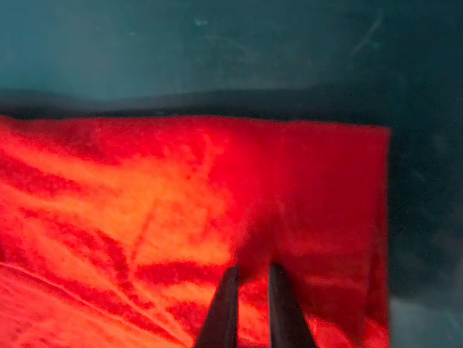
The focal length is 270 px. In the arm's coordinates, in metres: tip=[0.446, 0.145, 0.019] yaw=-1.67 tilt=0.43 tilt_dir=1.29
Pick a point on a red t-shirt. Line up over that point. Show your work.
Red t-shirt: at (112, 204)
Going straight down, the gripper lands at: (245, 288)
Gap right in the image ≈ -0.057 m
Gap up in the image ≈ 0.017 m
Image right, in the arm's axes = (cos(yaw), sin(yaw)) = (cos(-1.67), sin(-1.67)) = (-0.099, -0.995)
Image up, in the arm's axes = (-sin(yaw), cos(yaw)) = (0.995, -0.099)
Move = gap right · image right + gap up · image up = -0.057 · (-0.099, -0.995) + 0.017 · (0.995, -0.099) = (0.023, 0.055) m
Goal = tip + move = (0.446, 0.145) + (0.023, 0.055) = (0.469, 0.200) m
Length of the move = √(0.023² + 0.055²) = 0.060 m
Already lined up (within 0.02 m)? 0.060 ≥ 0.02, so no
